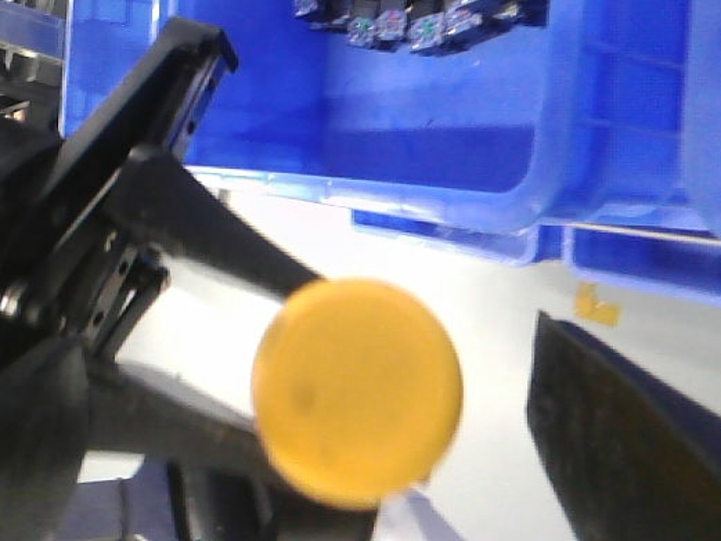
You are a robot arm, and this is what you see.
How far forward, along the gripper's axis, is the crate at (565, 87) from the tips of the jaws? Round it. 12 centimeters
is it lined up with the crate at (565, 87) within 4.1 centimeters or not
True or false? false
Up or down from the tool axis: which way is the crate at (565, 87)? up
